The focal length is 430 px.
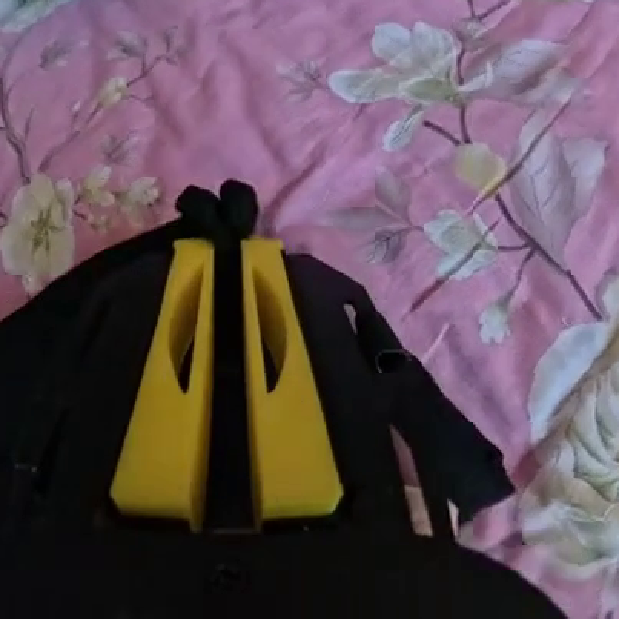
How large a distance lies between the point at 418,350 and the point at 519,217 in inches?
3.92

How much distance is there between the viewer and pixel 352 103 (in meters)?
0.267

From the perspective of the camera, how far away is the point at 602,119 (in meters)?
0.237

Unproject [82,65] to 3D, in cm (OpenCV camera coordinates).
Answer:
(-20.3, -22.0, 31.2)

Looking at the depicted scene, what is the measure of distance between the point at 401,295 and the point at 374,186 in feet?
0.225

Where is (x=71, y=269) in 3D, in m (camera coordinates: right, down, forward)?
(-0.153, -0.023, 0.249)

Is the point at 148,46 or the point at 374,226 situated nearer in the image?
the point at 374,226

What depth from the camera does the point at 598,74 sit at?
242 mm

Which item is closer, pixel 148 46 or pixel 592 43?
pixel 592 43

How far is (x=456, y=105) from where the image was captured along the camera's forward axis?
10.15 inches

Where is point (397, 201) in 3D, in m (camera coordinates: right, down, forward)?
(0.053, -0.063, 0.251)

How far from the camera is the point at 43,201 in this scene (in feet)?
0.907

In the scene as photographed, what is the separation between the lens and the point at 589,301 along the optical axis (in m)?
0.224

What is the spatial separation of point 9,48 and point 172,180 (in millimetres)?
319

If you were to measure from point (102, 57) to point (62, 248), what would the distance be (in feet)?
0.620

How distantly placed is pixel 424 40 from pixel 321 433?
0.990ft

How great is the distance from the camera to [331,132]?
0.265 meters

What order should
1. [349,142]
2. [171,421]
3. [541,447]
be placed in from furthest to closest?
[349,142] > [541,447] > [171,421]

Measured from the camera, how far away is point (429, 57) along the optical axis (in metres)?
0.267

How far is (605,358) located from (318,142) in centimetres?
21.7

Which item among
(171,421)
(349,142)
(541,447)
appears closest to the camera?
(171,421)

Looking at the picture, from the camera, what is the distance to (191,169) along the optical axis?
10.56 inches
